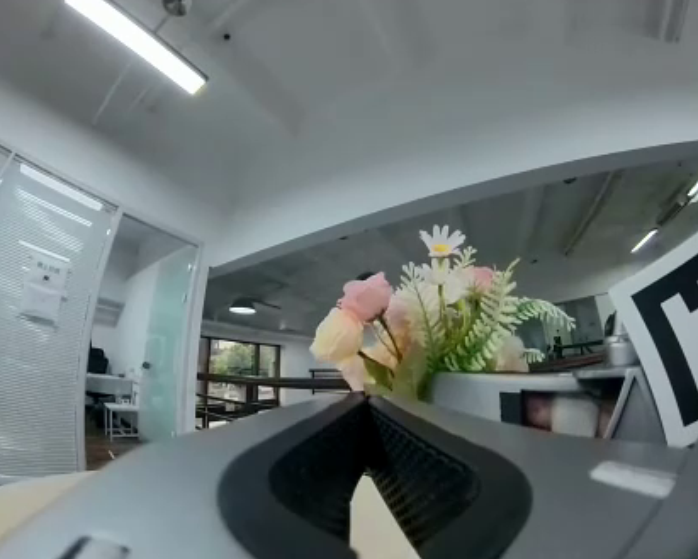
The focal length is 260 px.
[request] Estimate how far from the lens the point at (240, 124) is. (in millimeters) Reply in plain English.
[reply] The point at (240, 124) is at a depth of 2573 mm.
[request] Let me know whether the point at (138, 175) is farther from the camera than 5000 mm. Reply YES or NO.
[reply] NO
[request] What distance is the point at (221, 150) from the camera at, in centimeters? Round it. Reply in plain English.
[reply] The range from the camera to the point at (221, 150) is 286 cm.
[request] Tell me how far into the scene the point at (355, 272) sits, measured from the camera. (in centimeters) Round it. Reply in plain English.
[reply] The estimated depth of the point at (355, 272) from the camera is 673 cm.
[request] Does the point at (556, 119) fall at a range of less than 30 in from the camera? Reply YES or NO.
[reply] NO
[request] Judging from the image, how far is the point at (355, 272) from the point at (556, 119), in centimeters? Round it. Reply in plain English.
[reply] The point at (355, 272) and the point at (556, 119) are 564 cm apart.
